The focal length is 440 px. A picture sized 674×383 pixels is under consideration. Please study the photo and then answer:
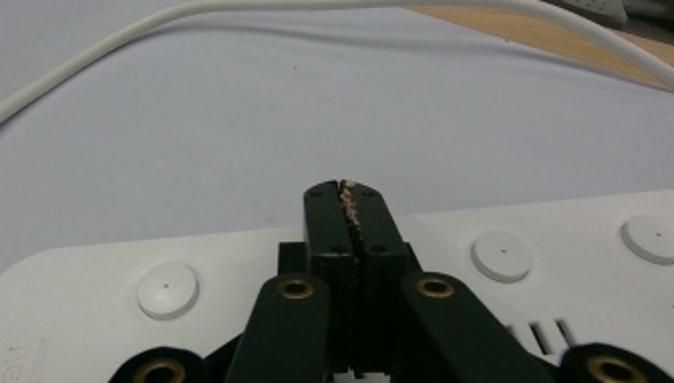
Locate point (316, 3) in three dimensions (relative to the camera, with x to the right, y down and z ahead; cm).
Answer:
(-1.1, -10.1, 23.8)

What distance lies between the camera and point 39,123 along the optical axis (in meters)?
0.189

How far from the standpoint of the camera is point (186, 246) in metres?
0.110

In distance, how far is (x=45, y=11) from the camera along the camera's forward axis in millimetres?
266

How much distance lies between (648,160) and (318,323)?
184mm

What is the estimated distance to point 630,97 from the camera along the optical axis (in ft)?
0.717

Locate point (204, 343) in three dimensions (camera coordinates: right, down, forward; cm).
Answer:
(-2.9, 3.3, 9.2)

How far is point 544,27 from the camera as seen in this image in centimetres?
26.8

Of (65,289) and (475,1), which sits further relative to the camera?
(475,1)

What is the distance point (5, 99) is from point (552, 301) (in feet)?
0.775

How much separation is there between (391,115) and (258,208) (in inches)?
3.10

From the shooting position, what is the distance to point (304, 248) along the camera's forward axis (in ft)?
0.286

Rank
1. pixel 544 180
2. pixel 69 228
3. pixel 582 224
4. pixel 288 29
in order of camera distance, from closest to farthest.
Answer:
pixel 582 224
pixel 69 228
pixel 544 180
pixel 288 29

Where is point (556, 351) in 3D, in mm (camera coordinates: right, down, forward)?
(46, 34, 94)

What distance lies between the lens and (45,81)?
20.5 cm

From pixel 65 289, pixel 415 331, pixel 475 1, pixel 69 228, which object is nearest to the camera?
pixel 415 331

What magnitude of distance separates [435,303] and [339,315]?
18mm

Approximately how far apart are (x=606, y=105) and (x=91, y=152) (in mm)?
232

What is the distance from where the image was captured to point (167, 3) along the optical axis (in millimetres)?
275

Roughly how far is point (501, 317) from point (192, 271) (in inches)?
2.88

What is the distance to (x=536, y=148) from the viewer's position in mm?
191

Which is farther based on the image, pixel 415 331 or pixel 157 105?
pixel 157 105

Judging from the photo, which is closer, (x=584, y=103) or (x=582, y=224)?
(x=582, y=224)
